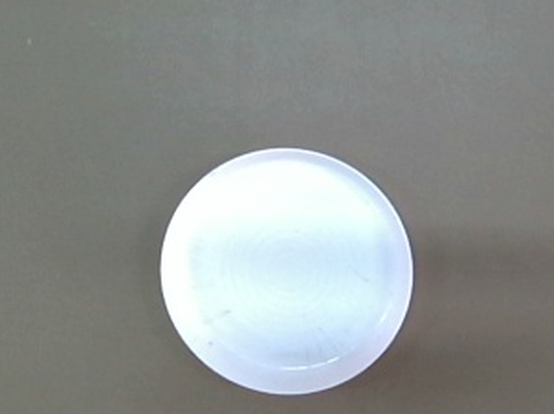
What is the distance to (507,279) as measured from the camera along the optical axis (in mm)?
519

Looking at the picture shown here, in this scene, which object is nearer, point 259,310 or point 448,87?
point 448,87

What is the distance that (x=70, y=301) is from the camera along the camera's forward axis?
565mm

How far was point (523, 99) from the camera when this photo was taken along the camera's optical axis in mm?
504

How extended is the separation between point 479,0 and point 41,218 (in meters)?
0.360

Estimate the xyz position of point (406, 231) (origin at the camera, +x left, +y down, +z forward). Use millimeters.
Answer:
(-97, 19, 525)

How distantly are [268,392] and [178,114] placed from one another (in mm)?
218

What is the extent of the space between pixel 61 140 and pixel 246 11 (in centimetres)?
16.6

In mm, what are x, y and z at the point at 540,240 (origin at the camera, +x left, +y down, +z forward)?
(-197, 25, 513)

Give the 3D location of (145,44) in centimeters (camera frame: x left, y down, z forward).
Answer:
(9.2, -11.6, 53.6)

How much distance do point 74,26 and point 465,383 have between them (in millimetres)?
392

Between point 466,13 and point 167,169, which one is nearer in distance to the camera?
point 466,13

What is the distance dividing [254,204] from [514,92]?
0.207 metres

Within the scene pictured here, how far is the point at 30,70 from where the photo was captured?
550mm

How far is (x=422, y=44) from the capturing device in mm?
510

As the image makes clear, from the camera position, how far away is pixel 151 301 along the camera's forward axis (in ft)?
1.828

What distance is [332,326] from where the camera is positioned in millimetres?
537

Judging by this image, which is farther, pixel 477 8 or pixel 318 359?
pixel 318 359

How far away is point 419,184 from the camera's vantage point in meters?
0.521

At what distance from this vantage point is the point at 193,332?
544 mm

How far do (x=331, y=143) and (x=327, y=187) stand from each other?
3.2cm
